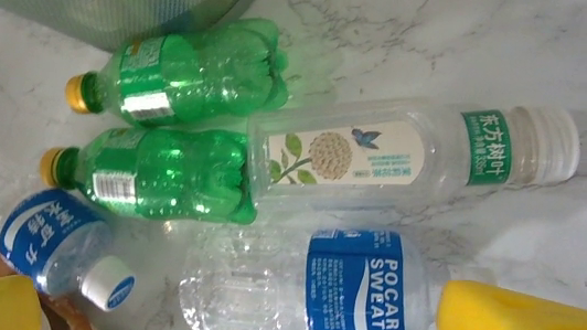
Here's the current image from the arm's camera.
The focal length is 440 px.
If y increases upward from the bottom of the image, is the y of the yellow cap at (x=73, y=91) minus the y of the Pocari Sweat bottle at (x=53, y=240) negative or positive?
Positive.
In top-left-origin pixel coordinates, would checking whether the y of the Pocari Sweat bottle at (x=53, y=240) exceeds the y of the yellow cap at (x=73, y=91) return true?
Yes.
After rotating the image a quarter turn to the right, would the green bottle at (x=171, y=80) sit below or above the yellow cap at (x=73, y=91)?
Below.
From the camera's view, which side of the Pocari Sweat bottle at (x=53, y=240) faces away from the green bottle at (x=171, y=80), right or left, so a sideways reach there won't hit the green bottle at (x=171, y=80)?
Left.
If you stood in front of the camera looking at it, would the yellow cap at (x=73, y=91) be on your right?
Yes.
